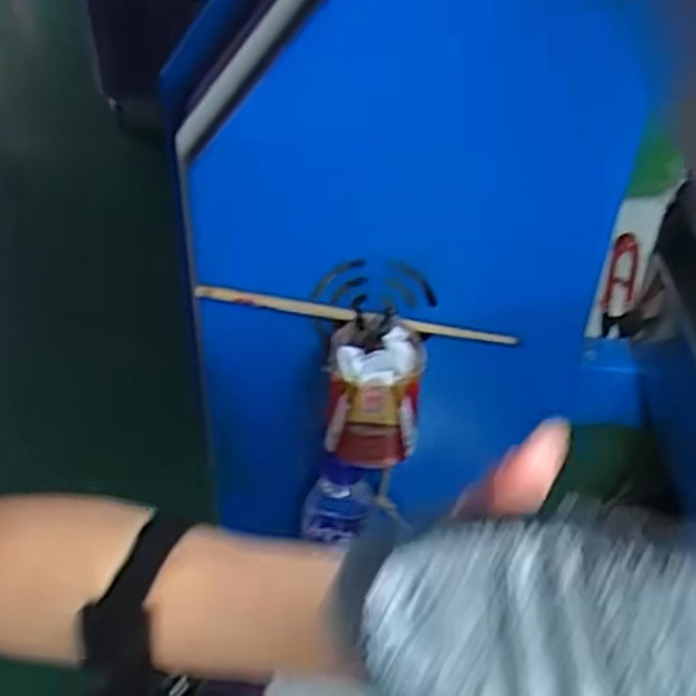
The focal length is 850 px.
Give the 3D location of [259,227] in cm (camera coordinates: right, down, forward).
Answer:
(-6.7, -9.5, 67.9)

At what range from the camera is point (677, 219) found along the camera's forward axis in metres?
0.578

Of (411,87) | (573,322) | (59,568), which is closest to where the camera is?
(59,568)

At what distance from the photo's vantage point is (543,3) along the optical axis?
50.6 centimetres

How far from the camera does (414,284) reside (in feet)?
1.982

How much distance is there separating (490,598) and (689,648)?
0.066m

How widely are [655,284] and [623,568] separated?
1.230 feet

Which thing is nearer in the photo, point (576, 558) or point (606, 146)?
point (576, 558)

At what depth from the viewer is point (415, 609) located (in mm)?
285

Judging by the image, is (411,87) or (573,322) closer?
(411,87)

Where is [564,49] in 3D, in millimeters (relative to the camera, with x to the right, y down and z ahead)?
(135, -184, 530)

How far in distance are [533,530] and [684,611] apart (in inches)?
2.21

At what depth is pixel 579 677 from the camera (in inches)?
10.70

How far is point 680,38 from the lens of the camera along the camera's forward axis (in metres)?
0.506

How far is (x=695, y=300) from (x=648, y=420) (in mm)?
101

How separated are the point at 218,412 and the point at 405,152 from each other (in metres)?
0.271

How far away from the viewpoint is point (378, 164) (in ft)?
2.032

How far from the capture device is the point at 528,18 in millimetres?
515

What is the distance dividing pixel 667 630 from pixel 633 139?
0.378m

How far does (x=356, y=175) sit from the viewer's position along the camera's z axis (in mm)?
633

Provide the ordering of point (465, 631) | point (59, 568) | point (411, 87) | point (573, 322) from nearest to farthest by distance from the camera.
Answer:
point (465, 631), point (59, 568), point (411, 87), point (573, 322)

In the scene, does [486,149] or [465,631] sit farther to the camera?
[486,149]

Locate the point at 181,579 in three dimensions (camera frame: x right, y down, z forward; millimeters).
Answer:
(-74, 104, 384)
